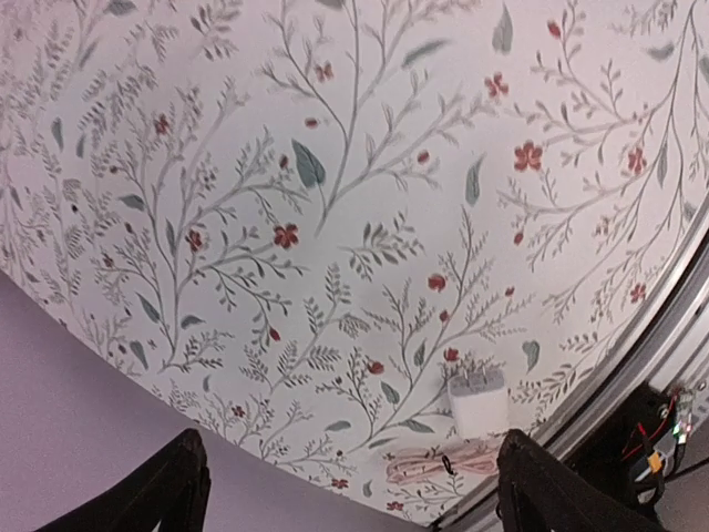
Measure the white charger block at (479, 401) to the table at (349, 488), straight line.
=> ~18 centimeters
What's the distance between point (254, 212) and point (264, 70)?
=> ~10 centimeters
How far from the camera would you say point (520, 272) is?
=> ~23 centimeters
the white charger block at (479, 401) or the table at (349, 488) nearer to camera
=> The white charger block
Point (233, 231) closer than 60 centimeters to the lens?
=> Yes
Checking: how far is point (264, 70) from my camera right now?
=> ~22 centimeters
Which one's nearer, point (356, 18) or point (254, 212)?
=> Point (356, 18)
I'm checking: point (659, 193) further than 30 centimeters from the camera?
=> No
